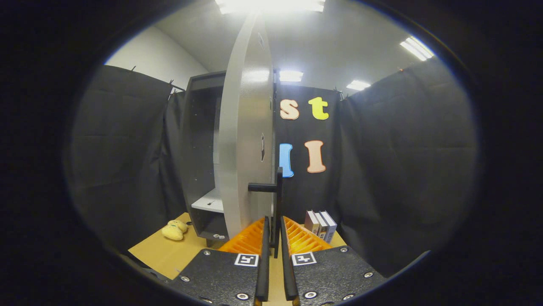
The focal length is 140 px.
Is the spot at (169, 216) nearer to the point the photo was taken from than the spot at (381, 184)? Format: JSON
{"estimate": false}
Is the spot at (349, 124) less than 200 cm from the camera? Format: JSON
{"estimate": true}
does the spot at (344, 168) sit closer to the lens than the spot at (225, 256) does
Format: JSON
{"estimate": false}
Determine the distance from the spot at (381, 184) to the spot at (225, 256). Give it in cm. Format: JSON
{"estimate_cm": 94.0}
Camera-to-spot at (323, 132) range? Give it in cm. Format: JSON
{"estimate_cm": 98.1}
distance camera the spot at (285, 182)
Give it in cm. Format: JSON
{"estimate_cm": 96.6}
